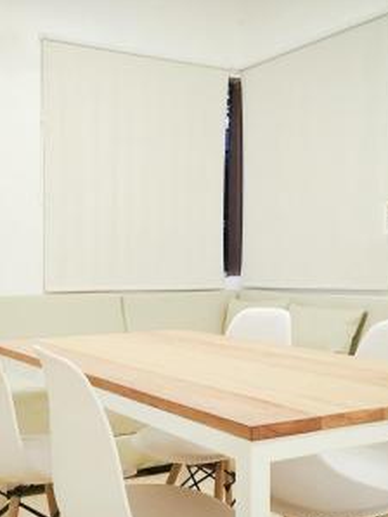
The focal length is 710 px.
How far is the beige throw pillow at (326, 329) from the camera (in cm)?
361.9
